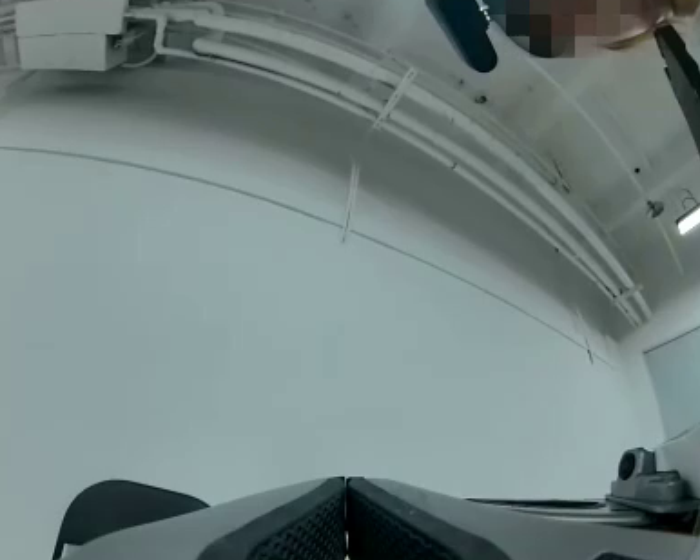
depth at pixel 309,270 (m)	1.20
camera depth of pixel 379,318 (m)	1.21
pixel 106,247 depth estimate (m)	0.88
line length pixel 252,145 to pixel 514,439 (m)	2.19
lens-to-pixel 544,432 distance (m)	1.30
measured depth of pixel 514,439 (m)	1.15
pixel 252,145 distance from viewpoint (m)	1.56
